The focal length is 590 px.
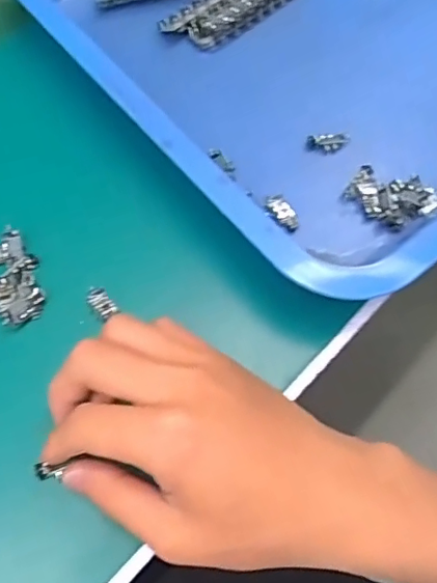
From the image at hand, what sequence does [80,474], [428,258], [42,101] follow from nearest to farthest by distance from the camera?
[80,474]
[428,258]
[42,101]

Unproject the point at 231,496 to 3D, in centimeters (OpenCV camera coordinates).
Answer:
(0.5, 8.0, 23.7)

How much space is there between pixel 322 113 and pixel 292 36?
0.064m

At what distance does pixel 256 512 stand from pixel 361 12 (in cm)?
34.7

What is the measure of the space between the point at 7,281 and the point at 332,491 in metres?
0.194

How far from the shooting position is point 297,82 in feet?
1.280

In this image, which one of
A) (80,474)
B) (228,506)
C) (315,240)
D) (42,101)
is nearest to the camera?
(228,506)

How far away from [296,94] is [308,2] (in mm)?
82

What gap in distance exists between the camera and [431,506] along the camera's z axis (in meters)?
0.266

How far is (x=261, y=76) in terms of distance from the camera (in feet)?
1.278

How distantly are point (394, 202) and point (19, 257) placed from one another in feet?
0.710

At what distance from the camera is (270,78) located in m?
0.389

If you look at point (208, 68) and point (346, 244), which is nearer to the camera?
point (346, 244)

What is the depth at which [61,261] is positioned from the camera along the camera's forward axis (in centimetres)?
37.2

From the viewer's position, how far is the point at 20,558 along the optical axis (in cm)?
32.3

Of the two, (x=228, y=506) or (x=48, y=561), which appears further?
(x=48, y=561)

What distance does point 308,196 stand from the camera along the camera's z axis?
1.161 feet

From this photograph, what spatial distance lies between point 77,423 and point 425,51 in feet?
1.123

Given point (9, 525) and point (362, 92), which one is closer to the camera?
point (9, 525)

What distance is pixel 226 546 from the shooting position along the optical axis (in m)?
0.244

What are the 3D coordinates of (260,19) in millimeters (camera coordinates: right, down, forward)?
(29, -191, 404)

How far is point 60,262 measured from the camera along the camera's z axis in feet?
1.221

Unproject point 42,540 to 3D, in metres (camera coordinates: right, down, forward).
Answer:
(-0.099, 0.139, 0.330)
